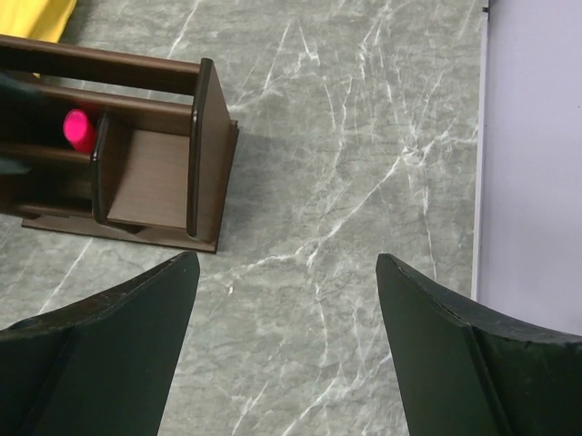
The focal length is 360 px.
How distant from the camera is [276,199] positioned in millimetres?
393

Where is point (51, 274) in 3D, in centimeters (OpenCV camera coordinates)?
(-25.4, 6.1, 36.6)

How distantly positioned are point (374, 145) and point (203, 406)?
1.086 ft

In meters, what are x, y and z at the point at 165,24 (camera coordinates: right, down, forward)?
(-0.157, -0.227, 0.418)

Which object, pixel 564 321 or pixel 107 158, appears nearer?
pixel 107 158

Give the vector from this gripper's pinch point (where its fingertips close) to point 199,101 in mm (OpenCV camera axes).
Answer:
(-67, -103, 113)

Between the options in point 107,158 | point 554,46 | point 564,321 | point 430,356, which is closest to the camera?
point 430,356

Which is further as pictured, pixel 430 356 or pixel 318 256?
pixel 318 256

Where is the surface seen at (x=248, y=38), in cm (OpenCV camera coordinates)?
(-5.8, -21.0, 42.1)

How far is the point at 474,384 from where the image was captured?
2.59 inches

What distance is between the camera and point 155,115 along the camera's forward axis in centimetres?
27.3

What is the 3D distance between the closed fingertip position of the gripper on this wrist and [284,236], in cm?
23.7

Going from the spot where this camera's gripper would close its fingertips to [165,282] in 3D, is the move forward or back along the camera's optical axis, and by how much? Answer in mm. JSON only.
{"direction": "back", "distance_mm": 35}

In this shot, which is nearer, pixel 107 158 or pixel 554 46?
pixel 107 158

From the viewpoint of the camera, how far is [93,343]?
0.08m

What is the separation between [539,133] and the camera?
0.37 m

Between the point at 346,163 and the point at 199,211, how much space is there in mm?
183

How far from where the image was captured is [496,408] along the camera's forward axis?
0.203 feet

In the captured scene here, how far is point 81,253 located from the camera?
1.216 feet

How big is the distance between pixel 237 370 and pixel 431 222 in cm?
26.1

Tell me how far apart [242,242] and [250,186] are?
0.06 metres

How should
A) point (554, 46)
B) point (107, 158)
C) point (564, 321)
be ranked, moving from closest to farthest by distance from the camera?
point (107, 158)
point (564, 321)
point (554, 46)

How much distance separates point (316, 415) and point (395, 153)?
29.4 cm

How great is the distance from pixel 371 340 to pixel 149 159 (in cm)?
28.0

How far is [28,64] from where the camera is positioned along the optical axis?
11.04 inches

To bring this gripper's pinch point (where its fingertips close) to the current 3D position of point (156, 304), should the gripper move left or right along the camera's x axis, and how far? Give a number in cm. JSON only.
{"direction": "left", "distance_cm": 3.7}

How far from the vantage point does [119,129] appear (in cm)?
29.1
